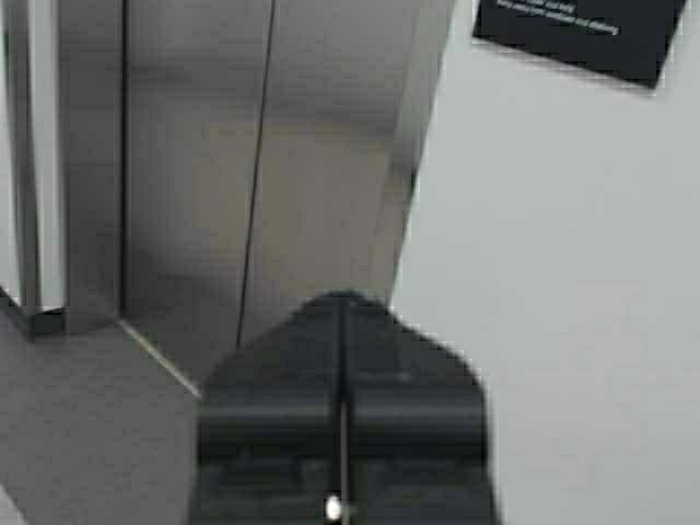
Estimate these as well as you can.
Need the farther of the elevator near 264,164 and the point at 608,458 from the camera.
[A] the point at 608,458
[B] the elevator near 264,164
B
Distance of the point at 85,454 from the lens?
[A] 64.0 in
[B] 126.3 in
A
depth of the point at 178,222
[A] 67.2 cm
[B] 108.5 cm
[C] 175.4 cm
C
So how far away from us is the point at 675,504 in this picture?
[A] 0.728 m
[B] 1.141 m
A
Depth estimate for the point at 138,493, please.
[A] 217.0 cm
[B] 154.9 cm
B
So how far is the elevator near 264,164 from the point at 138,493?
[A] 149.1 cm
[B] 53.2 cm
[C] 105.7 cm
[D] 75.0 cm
D
